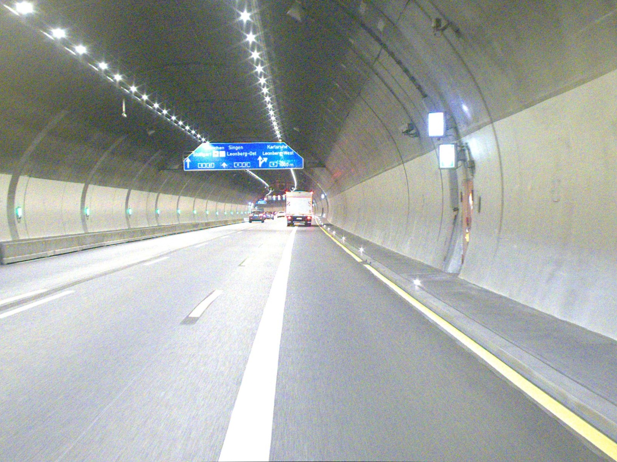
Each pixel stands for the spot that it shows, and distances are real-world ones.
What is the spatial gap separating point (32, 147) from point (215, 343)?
1779 inches

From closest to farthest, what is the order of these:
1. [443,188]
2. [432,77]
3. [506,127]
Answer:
[506,127], [432,77], [443,188]

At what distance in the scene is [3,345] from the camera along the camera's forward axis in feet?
47.5

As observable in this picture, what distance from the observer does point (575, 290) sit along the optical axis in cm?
1731

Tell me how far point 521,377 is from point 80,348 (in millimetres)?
4870

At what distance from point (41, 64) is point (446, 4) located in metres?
28.3

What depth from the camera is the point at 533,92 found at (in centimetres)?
2009

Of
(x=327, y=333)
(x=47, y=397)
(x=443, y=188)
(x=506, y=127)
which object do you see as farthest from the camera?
(x=443, y=188)

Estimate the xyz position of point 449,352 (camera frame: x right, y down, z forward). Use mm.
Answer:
(1558, 1327, 14579)

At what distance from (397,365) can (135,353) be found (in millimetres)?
2850

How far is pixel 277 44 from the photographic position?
4699 cm

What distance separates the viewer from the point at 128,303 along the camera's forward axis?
2108 cm

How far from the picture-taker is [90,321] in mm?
17660

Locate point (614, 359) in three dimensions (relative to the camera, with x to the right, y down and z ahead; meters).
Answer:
(2.96, 1.24, 12.78)

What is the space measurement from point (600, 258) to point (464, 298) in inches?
213

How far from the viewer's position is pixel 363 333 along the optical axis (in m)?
16.6

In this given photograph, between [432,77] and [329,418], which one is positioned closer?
[329,418]

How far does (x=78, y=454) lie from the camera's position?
827 centimetres

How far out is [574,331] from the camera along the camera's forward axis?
15.8 metres

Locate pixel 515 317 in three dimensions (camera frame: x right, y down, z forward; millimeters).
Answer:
(2814, 1168, 18023)

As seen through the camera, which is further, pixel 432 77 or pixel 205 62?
pixel 205 62

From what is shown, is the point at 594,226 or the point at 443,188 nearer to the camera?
the point at 594,226

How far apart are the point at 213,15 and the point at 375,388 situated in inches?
1381
